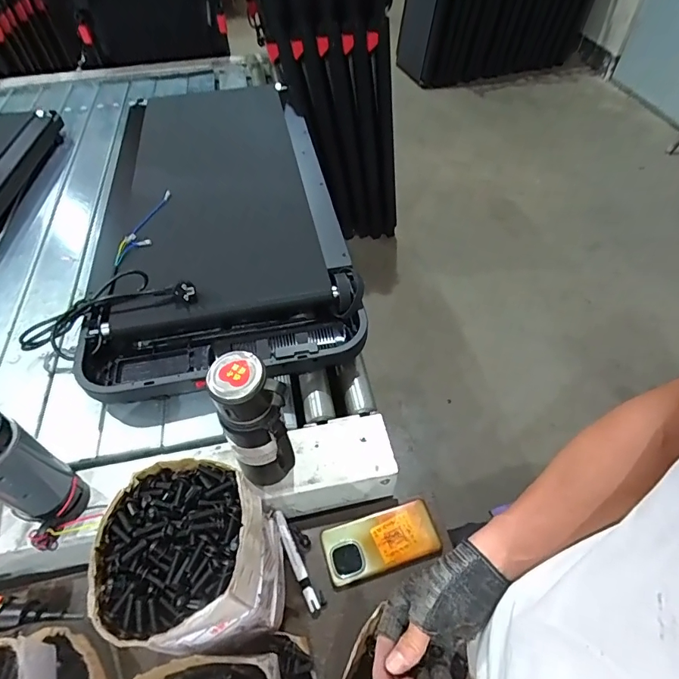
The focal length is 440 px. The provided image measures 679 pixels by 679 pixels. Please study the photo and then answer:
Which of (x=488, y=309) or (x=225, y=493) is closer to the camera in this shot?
(x=225, y=493)

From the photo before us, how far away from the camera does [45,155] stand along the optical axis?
1154mm

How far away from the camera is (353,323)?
79.3 centimetres

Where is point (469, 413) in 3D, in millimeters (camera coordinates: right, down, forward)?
(463, 264, 1564)

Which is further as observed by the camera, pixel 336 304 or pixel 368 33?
pixel 368 33

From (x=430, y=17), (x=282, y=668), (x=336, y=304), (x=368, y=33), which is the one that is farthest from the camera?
(x=430, y=17)

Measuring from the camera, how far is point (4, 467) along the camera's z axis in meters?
0.495

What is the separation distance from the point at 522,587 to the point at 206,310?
601mm

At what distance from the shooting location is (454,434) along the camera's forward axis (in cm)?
150.6

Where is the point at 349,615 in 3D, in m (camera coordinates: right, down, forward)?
(0.013, 0.367, 0.585)

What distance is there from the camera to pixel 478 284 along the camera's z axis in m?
1.761

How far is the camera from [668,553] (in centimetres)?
26.0

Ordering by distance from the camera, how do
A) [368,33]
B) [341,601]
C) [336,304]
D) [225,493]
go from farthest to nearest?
1. [368,33]
2. [336,304]
3. [341,601]
4. [225,493]

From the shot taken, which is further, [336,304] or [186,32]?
[186,32]

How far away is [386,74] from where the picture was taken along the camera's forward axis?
4.393 ft

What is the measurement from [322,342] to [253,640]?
0.450 m

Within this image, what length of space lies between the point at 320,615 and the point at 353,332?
17.32 inches

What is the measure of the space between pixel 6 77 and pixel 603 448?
1.993 metres

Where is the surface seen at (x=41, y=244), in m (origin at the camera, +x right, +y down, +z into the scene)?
(-0.663, -0.212, 0.979)

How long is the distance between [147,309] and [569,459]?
658 mm

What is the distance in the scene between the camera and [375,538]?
640 millimetres

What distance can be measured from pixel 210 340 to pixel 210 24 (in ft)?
4.315

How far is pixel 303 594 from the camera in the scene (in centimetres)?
60.3
